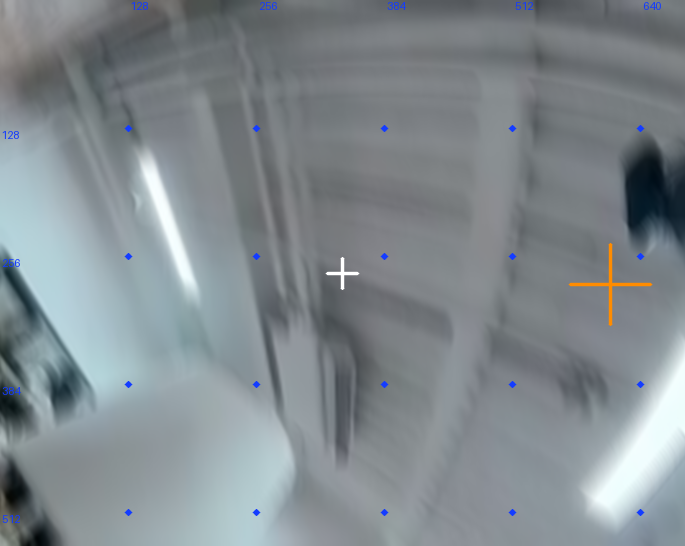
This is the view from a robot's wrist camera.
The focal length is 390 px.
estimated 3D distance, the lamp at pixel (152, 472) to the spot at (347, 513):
5.40 meters
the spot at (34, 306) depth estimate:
3.17 meters
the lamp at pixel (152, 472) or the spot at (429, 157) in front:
the lamp at pixel (152, 472)
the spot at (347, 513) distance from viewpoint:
4.67 meters
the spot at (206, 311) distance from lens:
4.27 meters
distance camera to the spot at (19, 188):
2.77 meters
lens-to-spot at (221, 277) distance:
3.77 meters
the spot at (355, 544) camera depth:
4.34 meters
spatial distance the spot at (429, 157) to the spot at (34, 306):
3.82 meters
